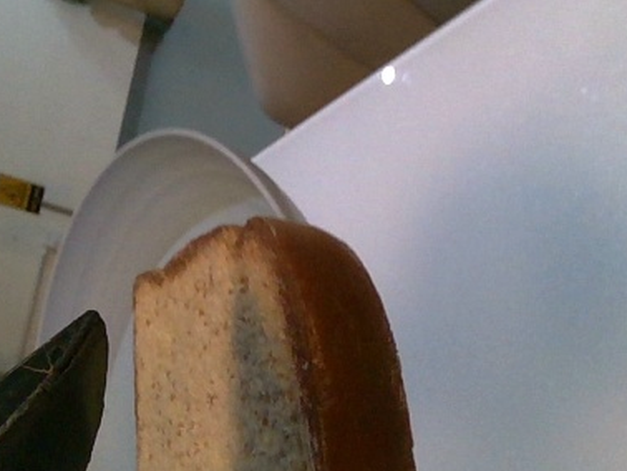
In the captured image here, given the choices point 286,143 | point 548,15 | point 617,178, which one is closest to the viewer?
point 617,178

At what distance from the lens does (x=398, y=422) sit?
0.118 meters

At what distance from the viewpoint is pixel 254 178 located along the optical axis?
19.8 centimetres

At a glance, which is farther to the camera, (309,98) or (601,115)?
(309,98)

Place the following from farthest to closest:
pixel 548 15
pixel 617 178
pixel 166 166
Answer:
1. pixel 548 15
2. pixel 617 178
3. pixel 166 166

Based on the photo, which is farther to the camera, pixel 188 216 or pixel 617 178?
pixel 617 178

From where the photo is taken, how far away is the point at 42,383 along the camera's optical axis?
3.25 inches

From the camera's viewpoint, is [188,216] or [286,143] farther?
[286,143]

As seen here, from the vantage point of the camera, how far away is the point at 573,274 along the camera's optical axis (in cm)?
48.9

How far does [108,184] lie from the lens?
0.256 meters

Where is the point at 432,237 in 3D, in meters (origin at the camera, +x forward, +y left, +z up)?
(0.620, -0.111, -0.002)

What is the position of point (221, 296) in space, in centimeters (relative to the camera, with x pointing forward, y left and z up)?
(15.3, 2.1, -1.4)

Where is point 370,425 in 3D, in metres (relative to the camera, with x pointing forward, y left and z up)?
(0.114, -0.010, -0.032)

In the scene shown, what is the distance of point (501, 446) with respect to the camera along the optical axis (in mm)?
497

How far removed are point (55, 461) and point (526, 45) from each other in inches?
23.21

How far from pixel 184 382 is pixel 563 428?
0.370 meters

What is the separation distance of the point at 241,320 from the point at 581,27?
20.07 inches

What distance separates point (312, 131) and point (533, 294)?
418 mm

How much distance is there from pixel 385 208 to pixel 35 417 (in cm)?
62.0

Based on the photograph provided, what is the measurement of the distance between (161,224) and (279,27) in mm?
739

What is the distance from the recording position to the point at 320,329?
121 mm

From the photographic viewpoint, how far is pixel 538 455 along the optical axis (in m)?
0.472

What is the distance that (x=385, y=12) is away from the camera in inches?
36.44
